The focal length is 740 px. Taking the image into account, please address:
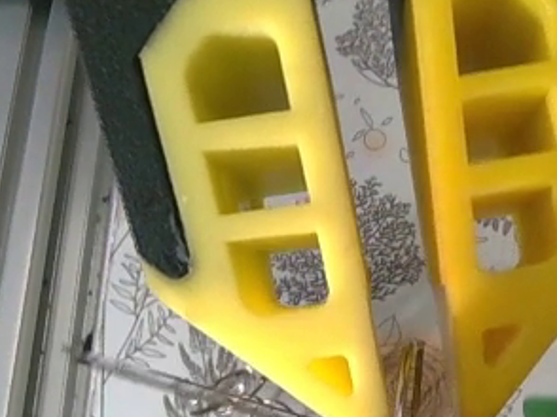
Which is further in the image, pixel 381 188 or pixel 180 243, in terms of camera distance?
pixel 381 188

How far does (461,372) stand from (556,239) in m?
0.020

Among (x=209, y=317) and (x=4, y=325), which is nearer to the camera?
(x=209, y=317)

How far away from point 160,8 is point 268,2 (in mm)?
12

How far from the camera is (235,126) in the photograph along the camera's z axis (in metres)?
0.086

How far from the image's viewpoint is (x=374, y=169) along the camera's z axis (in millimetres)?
289

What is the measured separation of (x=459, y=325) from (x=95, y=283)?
22.3 centimetres

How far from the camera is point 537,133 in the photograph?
0.292 feet

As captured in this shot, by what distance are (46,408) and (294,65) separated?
0.226 m

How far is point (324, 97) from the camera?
0.085m

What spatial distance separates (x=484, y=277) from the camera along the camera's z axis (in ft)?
0.289

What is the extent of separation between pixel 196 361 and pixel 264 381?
0.026 m

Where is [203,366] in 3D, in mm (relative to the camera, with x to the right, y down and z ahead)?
(-26, 57, 272)

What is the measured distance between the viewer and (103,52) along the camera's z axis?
8.6cm

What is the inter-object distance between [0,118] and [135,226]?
248 millimetres

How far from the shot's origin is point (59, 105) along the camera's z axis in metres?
0.317

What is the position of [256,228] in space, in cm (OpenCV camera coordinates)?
(-0.2, 0.2, 8.9)

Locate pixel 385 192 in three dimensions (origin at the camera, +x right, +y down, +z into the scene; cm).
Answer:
(4.2, -0.6, 28.6)

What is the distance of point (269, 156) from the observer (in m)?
0.089

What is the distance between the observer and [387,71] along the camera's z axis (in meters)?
0.304

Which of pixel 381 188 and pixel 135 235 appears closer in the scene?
pixel 135 235
